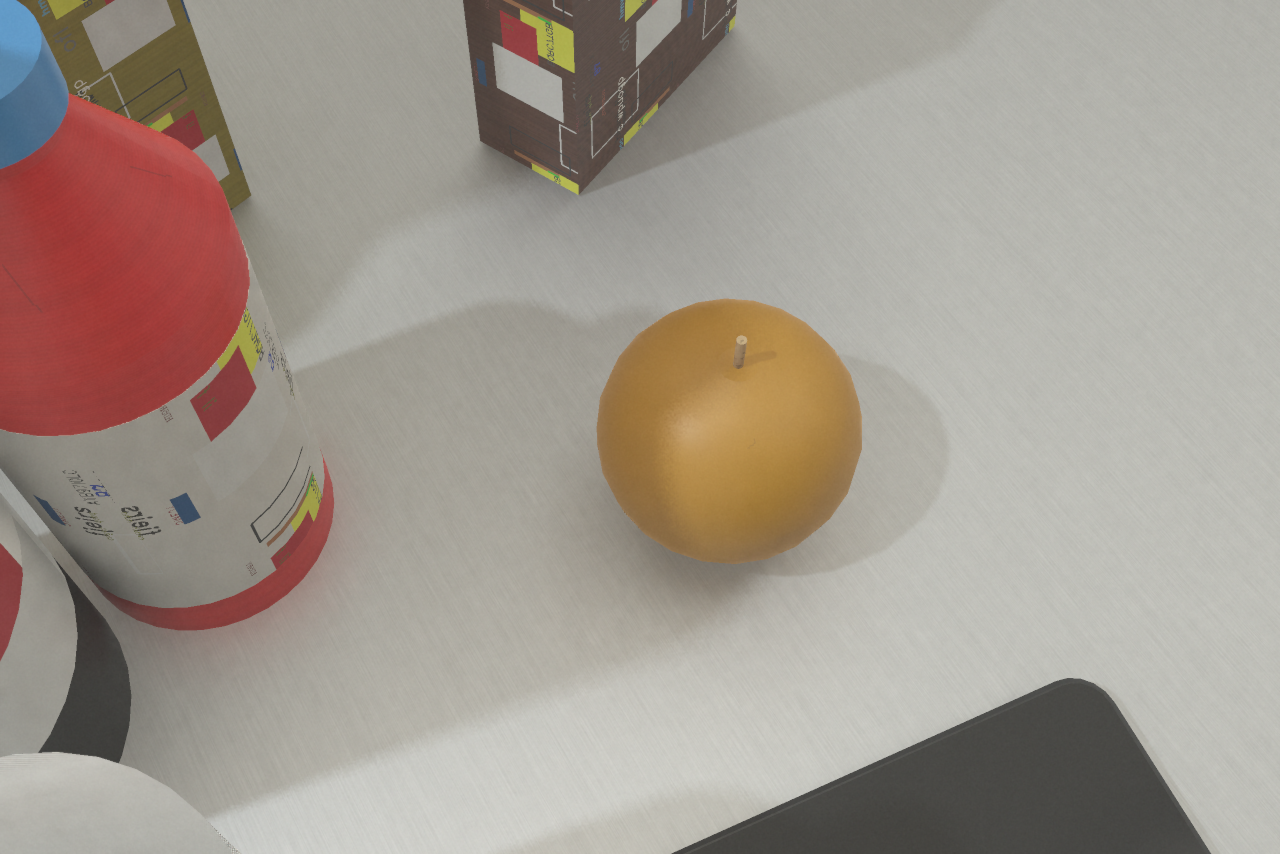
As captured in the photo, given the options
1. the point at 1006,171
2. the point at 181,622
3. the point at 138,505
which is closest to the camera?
the point at 138,505

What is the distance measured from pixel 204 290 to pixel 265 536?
0.086 metres

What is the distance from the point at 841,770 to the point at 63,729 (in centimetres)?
18.1

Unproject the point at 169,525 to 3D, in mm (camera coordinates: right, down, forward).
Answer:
(-104, 22, 301)

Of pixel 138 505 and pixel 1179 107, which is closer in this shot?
pixel 138 505

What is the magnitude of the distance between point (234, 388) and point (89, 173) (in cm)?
5.8

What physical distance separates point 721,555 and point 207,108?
0.195 metres

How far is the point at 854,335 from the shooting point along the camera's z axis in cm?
40.0

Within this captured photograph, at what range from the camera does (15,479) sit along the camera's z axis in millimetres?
290

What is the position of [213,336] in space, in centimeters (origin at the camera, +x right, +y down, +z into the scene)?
(-8.4, -1.8, 26.8)

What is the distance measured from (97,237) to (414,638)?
144mm

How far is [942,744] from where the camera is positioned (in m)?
0.329

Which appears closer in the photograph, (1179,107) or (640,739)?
(640,739)

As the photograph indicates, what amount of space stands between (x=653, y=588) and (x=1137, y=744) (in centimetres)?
12.5

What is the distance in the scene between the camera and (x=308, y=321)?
0.399 meters

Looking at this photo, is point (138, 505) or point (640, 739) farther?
point (640, 739)

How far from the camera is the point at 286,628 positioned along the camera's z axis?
0.350 meters

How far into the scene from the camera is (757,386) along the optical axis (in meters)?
0.317

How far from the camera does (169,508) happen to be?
0.296m

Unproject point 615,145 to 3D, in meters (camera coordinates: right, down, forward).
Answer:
(-0.008, -0.089, 0.429)

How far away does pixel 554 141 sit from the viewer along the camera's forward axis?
0.410 m

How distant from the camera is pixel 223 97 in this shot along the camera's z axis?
443 millimetres

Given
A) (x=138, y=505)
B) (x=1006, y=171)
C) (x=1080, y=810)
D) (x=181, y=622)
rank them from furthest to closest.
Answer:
(x=1006, y=171) → (x=181, y=622) → (x=1080, y=810) → (x=138, y=505)
